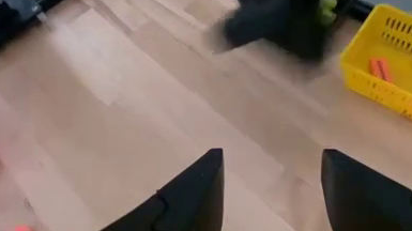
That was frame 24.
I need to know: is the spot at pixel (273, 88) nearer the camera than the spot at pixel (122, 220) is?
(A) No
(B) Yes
A
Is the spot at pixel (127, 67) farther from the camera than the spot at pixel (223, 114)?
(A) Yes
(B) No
A
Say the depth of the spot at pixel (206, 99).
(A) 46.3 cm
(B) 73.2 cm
A
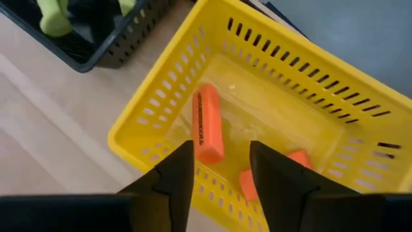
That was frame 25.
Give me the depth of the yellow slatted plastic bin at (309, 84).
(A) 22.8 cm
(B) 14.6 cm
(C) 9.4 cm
B
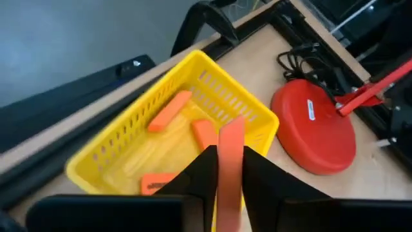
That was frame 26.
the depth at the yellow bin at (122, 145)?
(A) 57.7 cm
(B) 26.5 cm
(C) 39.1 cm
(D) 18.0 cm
D
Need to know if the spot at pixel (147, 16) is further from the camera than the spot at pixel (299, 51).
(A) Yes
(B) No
A
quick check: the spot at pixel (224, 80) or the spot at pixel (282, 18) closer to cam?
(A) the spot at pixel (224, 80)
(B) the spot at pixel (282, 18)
A
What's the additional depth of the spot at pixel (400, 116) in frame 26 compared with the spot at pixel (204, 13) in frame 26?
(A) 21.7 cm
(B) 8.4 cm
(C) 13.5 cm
C
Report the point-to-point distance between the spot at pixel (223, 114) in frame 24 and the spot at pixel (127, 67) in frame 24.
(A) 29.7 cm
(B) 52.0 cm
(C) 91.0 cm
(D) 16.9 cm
D
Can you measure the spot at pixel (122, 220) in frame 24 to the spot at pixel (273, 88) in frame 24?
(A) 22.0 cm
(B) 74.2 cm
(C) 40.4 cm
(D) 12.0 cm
C
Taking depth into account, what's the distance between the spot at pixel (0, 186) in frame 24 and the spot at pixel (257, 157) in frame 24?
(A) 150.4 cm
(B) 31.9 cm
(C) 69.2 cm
B
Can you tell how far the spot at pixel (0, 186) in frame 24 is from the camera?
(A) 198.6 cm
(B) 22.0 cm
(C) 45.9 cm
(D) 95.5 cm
C
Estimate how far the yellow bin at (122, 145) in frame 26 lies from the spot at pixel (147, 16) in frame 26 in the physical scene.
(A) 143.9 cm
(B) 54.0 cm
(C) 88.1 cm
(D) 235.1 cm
A
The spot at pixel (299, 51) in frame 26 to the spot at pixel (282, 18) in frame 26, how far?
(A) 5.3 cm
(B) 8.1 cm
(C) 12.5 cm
B
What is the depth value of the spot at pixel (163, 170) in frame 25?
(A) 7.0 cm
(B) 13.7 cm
A
